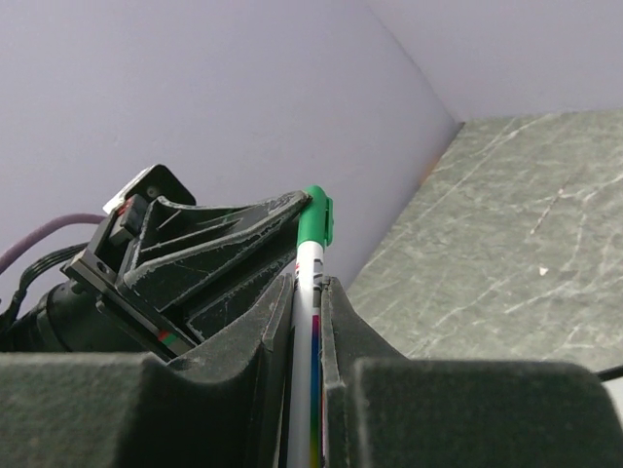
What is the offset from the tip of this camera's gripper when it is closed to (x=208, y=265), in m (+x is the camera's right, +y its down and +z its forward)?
(-0.042, -0.005, 0.030)

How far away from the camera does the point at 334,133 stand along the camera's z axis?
76.3 cm

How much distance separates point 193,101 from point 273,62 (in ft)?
0.485

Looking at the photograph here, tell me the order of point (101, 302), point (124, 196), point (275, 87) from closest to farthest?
point (101, 302)
point (124, 196)
point (275, 87)

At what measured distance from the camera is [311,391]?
99 millimetres

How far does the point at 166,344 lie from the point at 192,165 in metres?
0.520

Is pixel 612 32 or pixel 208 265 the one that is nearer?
pixel 208 265

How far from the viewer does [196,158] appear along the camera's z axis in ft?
2.206

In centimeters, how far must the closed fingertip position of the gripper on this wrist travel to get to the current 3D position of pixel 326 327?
5.1

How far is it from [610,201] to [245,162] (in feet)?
1.717

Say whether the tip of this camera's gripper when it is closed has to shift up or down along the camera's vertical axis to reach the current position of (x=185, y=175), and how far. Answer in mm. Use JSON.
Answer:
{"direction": "up", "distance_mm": 111}

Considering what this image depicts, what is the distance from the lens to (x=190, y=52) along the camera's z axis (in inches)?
25.22

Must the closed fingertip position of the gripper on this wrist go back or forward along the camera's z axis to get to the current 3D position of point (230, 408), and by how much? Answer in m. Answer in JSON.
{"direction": "back", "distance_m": 0.097}

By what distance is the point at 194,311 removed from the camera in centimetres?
18.9

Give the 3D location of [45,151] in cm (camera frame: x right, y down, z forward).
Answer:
(-36.6, -11.3, 58.8)

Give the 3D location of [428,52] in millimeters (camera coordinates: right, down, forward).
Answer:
(212, -328, 751)

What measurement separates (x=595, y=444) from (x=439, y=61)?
82.5 centimetres

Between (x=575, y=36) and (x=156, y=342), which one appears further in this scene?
(x=575, y=36)

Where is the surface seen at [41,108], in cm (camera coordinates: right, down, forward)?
(-36.5, -16.9, 57.7)

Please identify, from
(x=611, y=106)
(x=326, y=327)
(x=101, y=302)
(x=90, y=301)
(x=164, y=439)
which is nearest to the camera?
(x=164, y=439)

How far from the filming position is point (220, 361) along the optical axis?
0.076m

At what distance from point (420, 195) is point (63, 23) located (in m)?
0.622

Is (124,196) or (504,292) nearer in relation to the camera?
(124,196)

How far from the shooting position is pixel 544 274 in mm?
508

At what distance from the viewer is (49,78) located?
22.62 inches

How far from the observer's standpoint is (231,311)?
0.192 m
